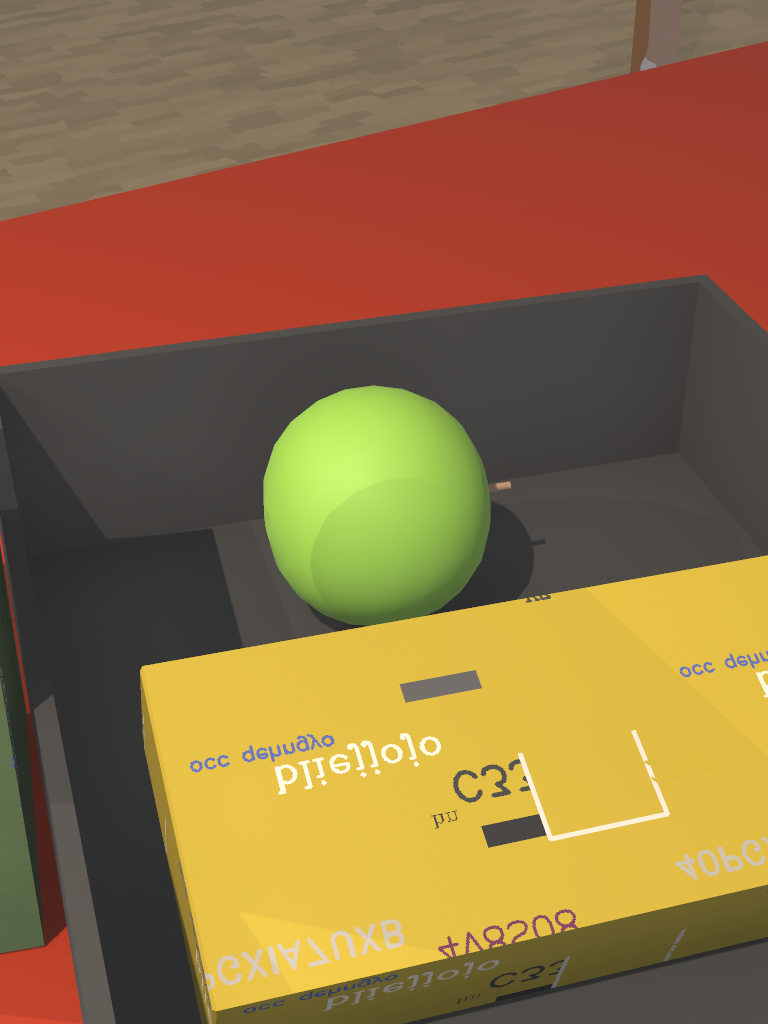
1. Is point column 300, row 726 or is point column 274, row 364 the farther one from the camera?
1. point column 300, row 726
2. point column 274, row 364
2
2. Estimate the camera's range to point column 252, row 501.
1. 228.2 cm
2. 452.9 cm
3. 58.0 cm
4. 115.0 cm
3
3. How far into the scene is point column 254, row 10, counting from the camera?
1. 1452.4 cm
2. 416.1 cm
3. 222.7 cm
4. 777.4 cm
2
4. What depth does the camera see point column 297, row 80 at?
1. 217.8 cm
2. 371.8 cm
2
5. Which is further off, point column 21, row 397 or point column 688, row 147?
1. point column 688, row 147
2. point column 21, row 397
1
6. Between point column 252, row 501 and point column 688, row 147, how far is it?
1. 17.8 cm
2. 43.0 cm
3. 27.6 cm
2
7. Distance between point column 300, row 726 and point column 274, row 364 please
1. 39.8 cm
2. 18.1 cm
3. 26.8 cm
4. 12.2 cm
2
